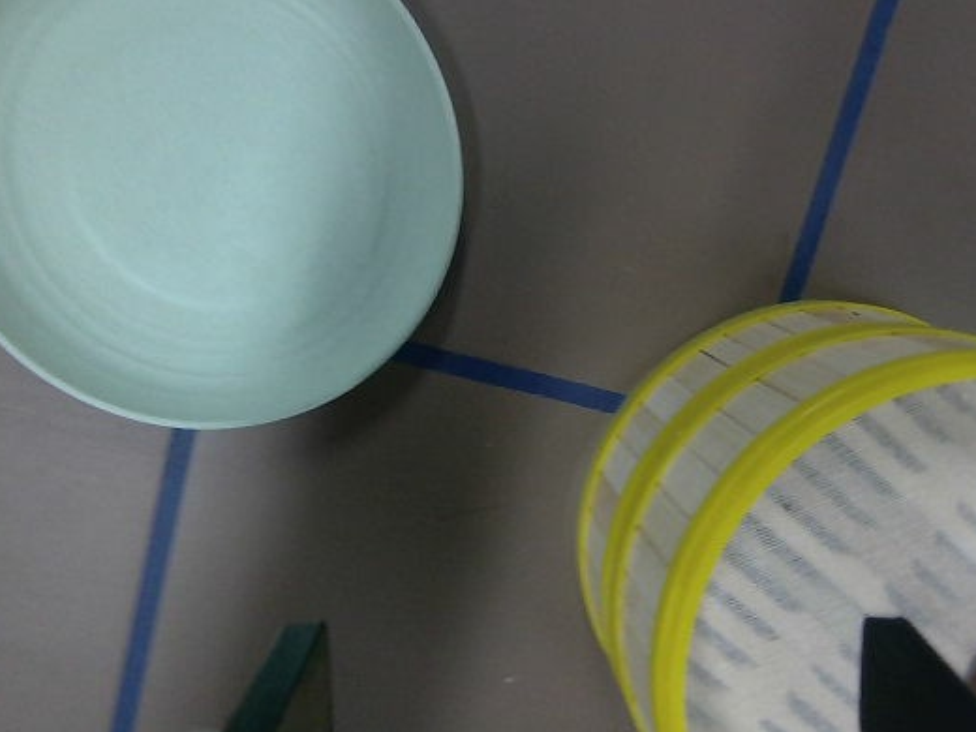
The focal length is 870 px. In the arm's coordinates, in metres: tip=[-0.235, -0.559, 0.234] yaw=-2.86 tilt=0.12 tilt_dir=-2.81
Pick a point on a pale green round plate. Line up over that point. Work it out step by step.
Pale green round plate: pixel (188, 162)
Going straight down, the gripper lands at: (491, 406)
Gap right in the picture ≈ -0.120 m
Gap up in the picture ≈ 0.107 m
Picture right, in the arm's axes = (cos(yaw), sin(yaw)) = (cos(-2.86), sin(-2.86)) = (-0.961, -0.278)
Picture up, in the arm's axes = (-sin(yaw), cos(yaw)) = (0.278, -0.961)
Move = gap right · picture right + gap up · picture up = -0.120 · (-0.961, -0.278) + 0.107 · (0.278, -0.961) = (0.145, -0.069) m
Target = tip + move = (-0.235, -0.559) + (0.145, -0.069) = (-0.090, -0.628) m
Distance to move = √(0.145² + (-0.069)²) = 0.161 m
Lined up already (within 0.02 m)? 0.161 ≥ 0.02, so no
